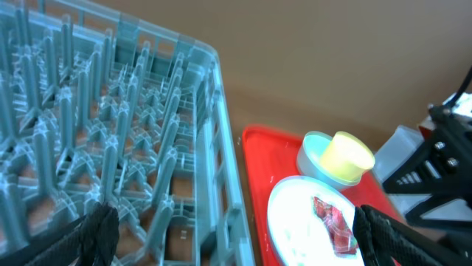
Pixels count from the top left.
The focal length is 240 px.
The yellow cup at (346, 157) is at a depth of 37.0 cm.
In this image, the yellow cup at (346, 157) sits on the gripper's right.
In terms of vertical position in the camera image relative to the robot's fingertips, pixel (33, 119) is further up.
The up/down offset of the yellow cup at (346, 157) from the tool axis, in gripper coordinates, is 12.3 cm down.
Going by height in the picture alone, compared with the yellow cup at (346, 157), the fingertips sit lower.
